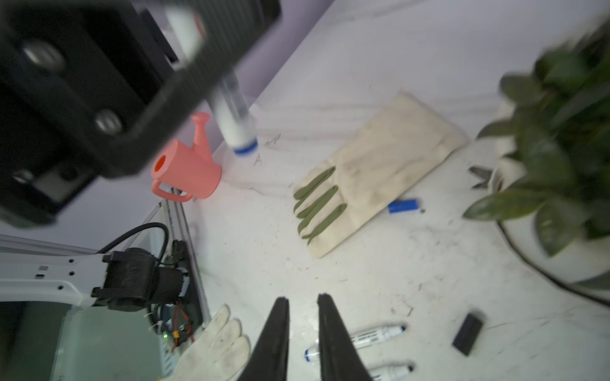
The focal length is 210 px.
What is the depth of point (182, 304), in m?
0.420
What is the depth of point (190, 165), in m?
0.476
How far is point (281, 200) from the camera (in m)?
0.398
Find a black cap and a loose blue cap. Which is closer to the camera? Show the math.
Black cap: pixel (467, 332), depth ≈ 19.7 cm
Loose blue cap: pixel (404, 205), depth ≈ 27.0 cm
Comparison: 19.7 < 27.0
Closer to the camera: black cap
